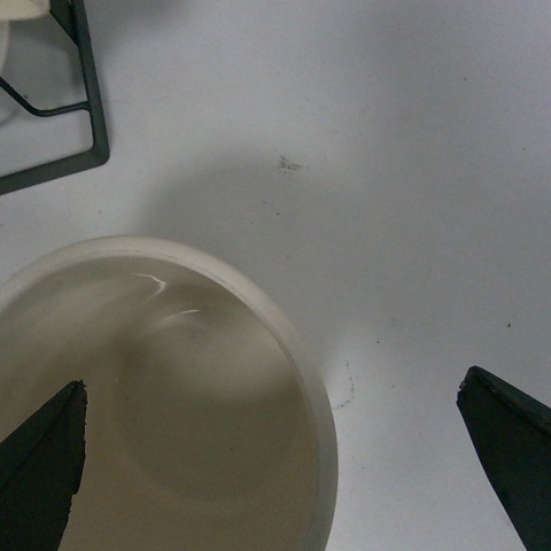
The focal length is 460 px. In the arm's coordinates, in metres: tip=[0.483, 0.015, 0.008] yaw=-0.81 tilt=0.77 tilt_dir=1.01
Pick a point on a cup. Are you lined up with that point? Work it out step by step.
Cup: at (211, 433)
Going straight down, the gripper lands at: (282, 384)
Gap right in the picture: about -0.028 m
Gap up in the picture: about -0.019 m
Picture right, in the arm's axes = (cos(yaw), sin(yaw)) = (cos(-0.81), sin(-0.81)) = (0.689, -0.724)
Picture up, in the arm's axes = (-sin(yaw), cos(yaw)) = (0.724, 0.689)
Move = gap right * picture right + gap up * picture up = -0.028 * (0.689, -0.724) + (-0.019) * (0.724, 0.689) = (-0.033, 0.007) m
Target = tip + move = (0.483, 0.015) + (-0.033, 0.007) = (0.450, 0.022) m
Length of the move = sqrt((-0.033)^2 + 0.007^2) = 0.034 m
Lined up (within 0.02 m)? 0.034 >= 0.02, so no
